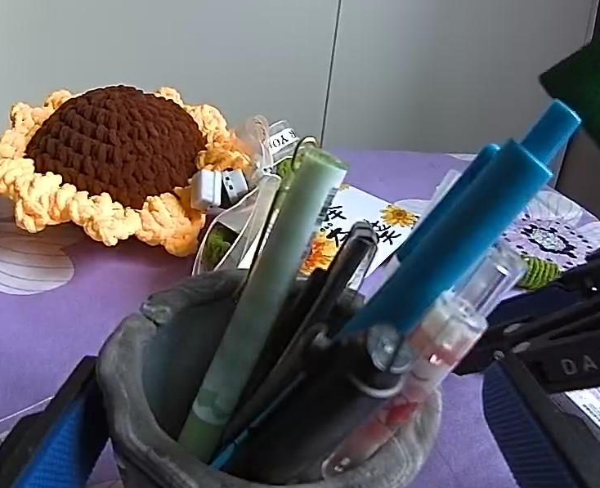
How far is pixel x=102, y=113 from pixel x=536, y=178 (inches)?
approx. 11.5 in
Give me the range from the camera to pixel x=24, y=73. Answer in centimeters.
approx. 56.0 cm
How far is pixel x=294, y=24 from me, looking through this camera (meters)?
approx. 0.641 m
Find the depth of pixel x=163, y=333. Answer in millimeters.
approx. 105 mm
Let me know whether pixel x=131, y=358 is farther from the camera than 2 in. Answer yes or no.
yes
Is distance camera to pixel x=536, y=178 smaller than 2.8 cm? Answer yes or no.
no
